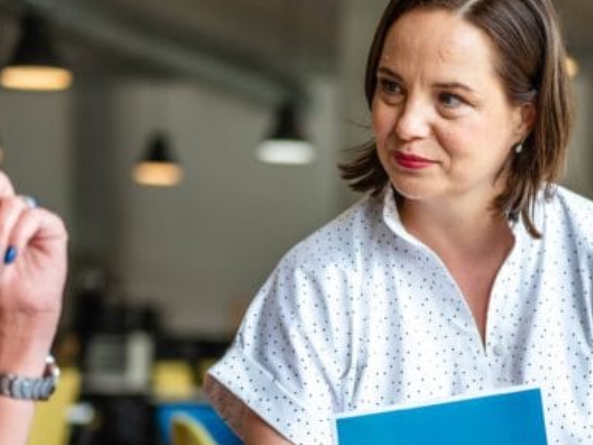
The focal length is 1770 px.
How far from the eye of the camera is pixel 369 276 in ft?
7.48

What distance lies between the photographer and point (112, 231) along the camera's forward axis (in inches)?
788

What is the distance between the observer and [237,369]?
2.27 m

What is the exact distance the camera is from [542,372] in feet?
7.25

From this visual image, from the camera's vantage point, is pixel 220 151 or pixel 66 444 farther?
pixel 220 151

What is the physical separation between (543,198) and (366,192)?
0.83ft

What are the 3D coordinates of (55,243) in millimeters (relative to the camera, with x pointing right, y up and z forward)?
(-226, -20, 1686)

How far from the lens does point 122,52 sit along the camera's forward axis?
1626cm

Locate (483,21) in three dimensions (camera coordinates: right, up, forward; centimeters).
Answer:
(23, 25, 221)

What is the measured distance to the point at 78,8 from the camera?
14.6 meters

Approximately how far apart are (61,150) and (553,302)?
17895mm

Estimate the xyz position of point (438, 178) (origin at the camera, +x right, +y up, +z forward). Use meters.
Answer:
(0.18, 0.06, 2.20)

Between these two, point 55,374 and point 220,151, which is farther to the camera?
point 220,151

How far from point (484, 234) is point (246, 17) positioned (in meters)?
13.8

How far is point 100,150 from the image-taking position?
65.3 feet

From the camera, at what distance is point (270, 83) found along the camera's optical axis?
18607 mm

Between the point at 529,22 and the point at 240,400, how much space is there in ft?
1.99

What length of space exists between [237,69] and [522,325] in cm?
1556

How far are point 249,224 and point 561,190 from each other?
57.4ft

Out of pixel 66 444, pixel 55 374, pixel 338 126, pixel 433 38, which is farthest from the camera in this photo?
pixel 338 126

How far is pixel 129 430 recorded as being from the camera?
11.8 meters

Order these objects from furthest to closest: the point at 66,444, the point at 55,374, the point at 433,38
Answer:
1. the point at 66,444
2. the point at 433,38
3. the point at 55,374

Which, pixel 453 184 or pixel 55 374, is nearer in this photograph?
pixel 55 374
